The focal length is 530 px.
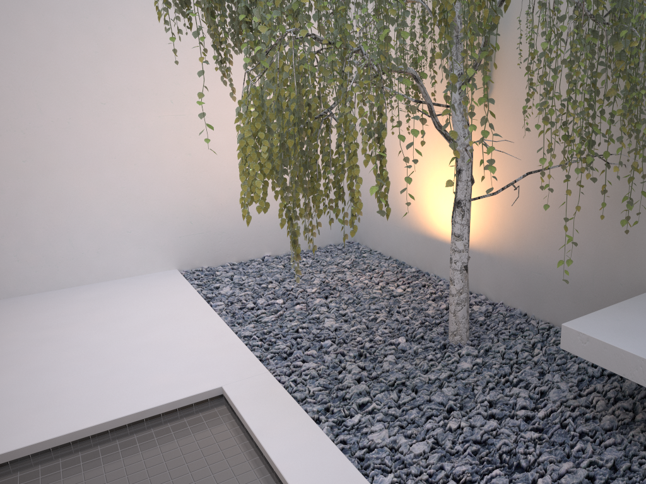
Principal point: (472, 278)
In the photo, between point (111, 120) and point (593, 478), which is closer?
point (593, 478)

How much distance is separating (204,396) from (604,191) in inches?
77.9

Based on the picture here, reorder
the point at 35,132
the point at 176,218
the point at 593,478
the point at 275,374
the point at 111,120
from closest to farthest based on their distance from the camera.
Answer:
the point at 593,478 → the point at 275,374 → the point at 35,132 → the point at 111,120 → the point at 176,218

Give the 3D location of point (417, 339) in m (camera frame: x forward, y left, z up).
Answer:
(2.90, 0.29, -0.34)

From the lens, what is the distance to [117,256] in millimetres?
3805

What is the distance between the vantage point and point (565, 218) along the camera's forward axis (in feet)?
6.43

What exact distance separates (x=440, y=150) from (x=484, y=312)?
1.17 meters

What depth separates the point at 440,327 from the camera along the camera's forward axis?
3.03 m

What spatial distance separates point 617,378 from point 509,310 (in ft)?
3.18

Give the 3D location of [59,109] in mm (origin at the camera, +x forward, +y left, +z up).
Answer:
(3406, 2671, 1079)

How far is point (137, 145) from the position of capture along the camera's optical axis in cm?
371

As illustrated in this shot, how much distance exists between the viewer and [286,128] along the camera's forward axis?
60.7 inches

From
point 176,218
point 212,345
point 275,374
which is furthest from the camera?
point 176,218

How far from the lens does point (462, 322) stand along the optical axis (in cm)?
279

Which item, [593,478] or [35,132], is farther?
[35,132]

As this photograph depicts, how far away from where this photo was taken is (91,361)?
2.62m

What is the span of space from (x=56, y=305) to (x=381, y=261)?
214 centimetres

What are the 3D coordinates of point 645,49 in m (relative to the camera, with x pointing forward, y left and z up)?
(1.59, -0.51, 0.68)

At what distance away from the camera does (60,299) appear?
3.45 m

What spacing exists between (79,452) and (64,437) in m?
0.10

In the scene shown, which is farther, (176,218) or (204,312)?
(176,218)

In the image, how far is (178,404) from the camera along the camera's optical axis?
7.47ft

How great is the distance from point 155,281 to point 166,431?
2047mm
